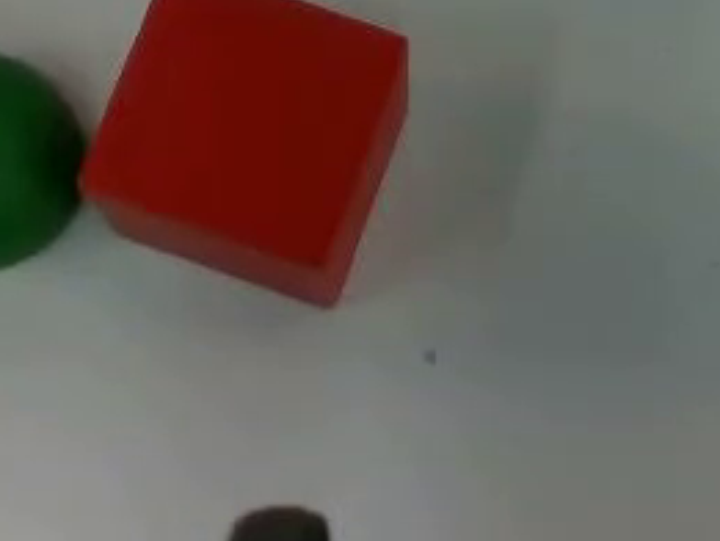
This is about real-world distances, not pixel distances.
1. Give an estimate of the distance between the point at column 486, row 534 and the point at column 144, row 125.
111 millimeters
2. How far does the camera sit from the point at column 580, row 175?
365 millimeters
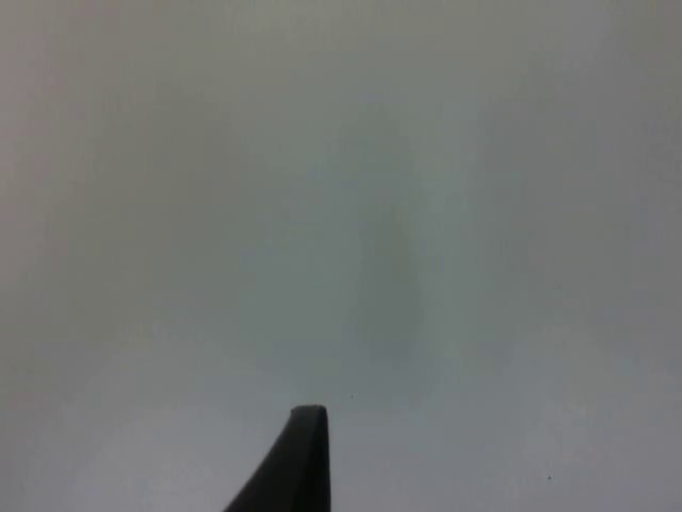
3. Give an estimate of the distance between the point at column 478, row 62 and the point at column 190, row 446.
217 millimeters
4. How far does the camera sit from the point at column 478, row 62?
306 millimeters
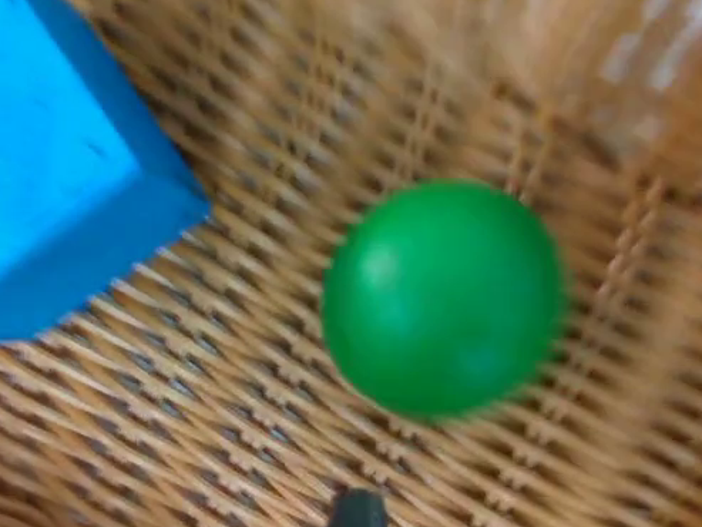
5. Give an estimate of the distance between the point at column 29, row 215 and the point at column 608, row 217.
119 millimeters
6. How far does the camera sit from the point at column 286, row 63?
196 millimeters
